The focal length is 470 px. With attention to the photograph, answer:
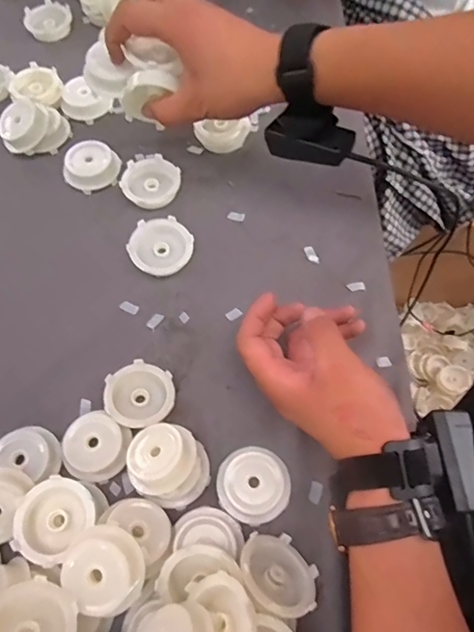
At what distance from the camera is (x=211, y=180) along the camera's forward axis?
491 mm

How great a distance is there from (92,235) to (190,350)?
166mm

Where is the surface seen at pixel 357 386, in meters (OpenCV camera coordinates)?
(0.078, 0.046, 0.301)

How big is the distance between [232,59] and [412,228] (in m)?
0.48

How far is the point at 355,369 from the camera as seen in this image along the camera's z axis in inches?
12.07

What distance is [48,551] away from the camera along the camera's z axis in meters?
0.31

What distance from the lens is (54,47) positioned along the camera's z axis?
592 mm

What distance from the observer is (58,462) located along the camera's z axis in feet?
1.16

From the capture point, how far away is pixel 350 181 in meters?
0.48

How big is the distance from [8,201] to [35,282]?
97 millimetres

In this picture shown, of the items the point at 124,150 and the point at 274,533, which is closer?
the point at 274,533

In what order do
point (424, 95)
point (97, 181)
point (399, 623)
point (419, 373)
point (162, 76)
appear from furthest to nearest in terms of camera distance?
point (419, 373) → point (97, 181) → point (162, 76) → point (424, 95) → point (399, 623)

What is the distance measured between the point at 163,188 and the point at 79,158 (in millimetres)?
92

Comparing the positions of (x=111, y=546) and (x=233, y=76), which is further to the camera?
(x=233, y=76)

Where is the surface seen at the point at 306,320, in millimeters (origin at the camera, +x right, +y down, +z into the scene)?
(51, 4, 340)

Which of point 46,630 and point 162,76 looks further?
point 162,76

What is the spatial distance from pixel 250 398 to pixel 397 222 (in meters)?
0.46

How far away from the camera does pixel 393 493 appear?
286mm

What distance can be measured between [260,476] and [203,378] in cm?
9.8

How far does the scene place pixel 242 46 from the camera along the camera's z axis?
345 mm

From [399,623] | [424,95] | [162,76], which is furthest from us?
[162,76]

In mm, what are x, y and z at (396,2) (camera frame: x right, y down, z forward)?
(203, -401, 613)

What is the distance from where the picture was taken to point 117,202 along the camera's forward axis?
0.48 meters
